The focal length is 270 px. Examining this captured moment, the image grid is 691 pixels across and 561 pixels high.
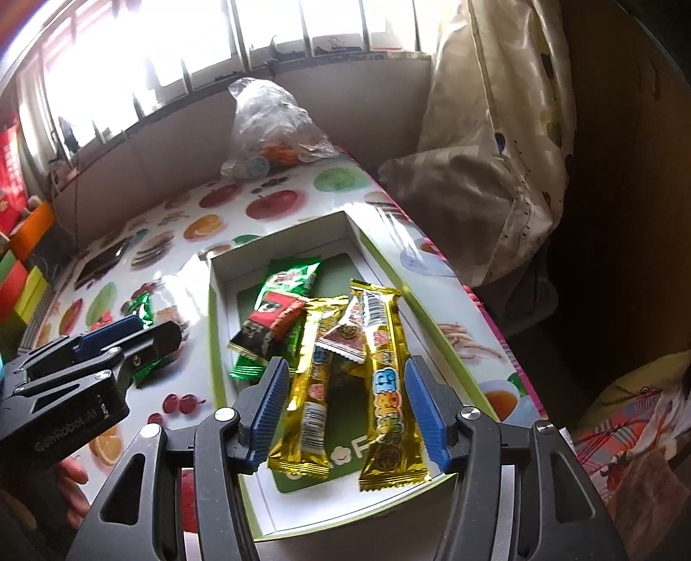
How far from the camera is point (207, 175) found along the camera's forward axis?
0.518 meters

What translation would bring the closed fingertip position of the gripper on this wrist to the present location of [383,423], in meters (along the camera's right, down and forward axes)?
(0.018, 0.026, -0.012)

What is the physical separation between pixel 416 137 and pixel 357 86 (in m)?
0.201

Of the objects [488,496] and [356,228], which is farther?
[356,228]

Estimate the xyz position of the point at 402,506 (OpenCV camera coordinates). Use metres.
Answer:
(0.034, 0.125, 0.117)

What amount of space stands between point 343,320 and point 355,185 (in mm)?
260

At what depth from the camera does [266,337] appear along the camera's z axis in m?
0.180

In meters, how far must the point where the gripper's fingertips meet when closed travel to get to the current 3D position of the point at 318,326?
0.060

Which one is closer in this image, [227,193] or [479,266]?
[227,193]

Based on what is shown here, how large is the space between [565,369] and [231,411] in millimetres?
876

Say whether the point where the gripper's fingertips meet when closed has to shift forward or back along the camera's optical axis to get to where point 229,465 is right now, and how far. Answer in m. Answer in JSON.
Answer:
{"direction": "back", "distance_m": 0.073}

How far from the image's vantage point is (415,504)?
0.379 feet

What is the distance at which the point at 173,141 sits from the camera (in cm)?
44.2

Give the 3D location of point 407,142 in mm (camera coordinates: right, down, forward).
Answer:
(161, -388, 588)

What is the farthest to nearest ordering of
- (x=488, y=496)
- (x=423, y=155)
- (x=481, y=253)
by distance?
1. (x=423, y=155)
2. (x=481, y=253)
3. (x=488, y=496)

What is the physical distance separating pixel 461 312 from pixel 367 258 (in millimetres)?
99

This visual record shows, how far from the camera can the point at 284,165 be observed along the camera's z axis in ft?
1.500

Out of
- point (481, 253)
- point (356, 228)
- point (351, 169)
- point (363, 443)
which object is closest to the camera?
point (363, 443)

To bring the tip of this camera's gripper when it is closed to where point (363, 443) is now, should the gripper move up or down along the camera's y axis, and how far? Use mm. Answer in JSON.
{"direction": "down", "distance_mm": 57}

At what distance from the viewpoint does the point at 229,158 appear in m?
0.447

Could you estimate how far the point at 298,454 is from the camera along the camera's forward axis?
0.135 metres

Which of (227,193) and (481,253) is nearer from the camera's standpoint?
(227,193)

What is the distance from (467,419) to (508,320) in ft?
2.013

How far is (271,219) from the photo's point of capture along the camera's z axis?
0.342 meters

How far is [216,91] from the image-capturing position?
0.406 metres

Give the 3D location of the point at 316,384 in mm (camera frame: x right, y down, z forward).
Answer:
(-17, 56, 157)

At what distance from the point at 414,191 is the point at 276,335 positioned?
485 mm
